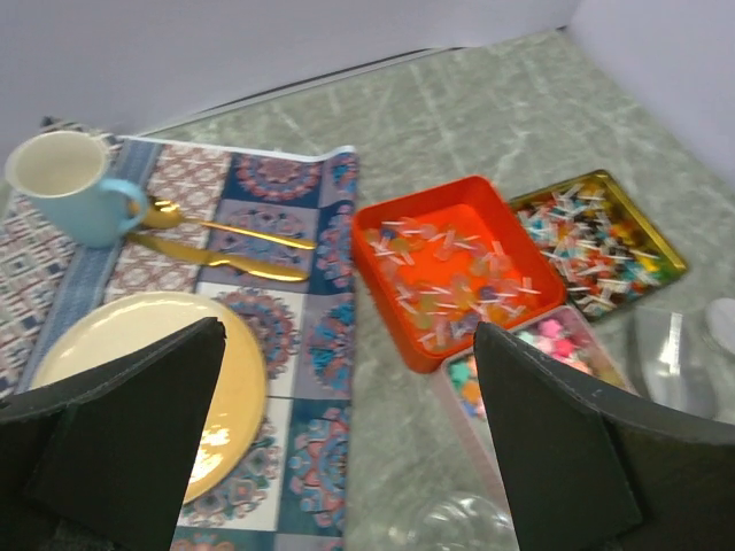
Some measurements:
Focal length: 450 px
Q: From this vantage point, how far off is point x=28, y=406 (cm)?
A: Roughly 7.5 cm
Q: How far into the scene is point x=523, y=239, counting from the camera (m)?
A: Roughly 0.520 m
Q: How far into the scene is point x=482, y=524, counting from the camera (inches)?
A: Roughly 16.3 in
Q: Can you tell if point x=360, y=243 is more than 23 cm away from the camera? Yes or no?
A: Yes
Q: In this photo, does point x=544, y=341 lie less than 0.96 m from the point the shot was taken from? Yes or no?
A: Yes
